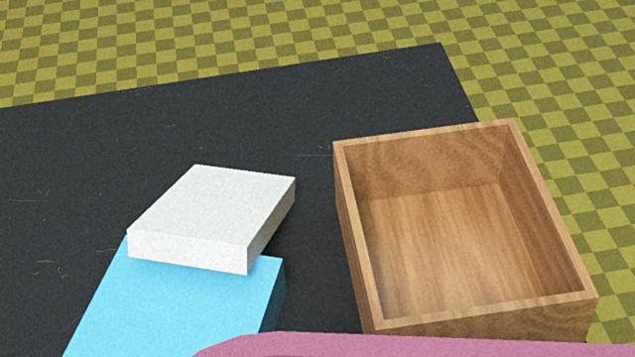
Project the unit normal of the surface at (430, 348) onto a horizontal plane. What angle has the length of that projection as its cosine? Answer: about 90°
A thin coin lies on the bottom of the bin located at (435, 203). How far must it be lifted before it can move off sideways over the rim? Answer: about 6 cm
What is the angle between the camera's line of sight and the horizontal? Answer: about 45°
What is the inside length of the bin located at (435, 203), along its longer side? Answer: about 14 cm
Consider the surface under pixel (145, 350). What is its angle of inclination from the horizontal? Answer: about 0°
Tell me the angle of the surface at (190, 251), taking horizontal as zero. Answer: about 67°
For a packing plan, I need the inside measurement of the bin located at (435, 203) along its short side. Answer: about 11 cm
